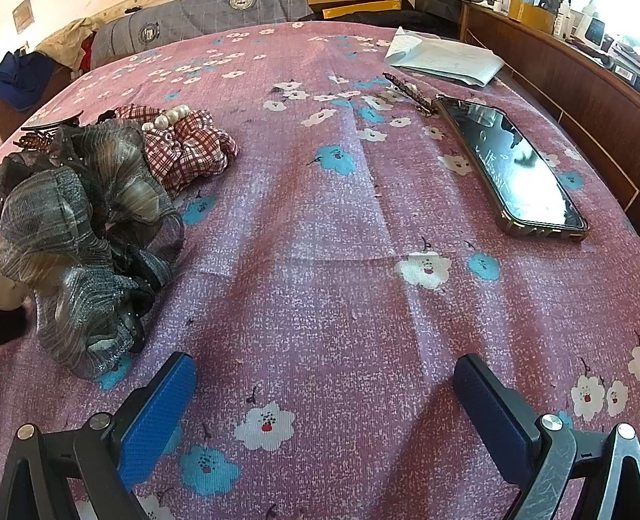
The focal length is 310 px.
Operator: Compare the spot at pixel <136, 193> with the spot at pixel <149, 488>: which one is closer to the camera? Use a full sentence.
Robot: Looking at the spot at pixel <136, 193> and the spot at pixel <149, 488>, the camera sits closer to the spot at pixel <149, 488>.
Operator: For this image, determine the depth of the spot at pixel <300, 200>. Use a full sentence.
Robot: From the viewpoint of this photo, the spot at pixel <300, 200> is 164 mm away.
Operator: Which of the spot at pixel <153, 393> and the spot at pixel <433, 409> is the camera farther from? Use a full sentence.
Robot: Comparing the spot at pixel <153, 393> with the spot at pixel <433, 409>, the object at greater depth is the spot at pixel <433, 409>.
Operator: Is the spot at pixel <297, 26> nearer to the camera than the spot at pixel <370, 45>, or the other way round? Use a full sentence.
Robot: Comparing the spot at pixel <370, 45> and the spot at pixel <297, 26>, the smaller distance from the camera belongs to the spot at pixel <370, 45>.
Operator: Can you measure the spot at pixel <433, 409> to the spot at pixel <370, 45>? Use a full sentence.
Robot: The distance of the spot at pixel <433, 409> from the spot at pixel <370, 45> is about 467 mm.
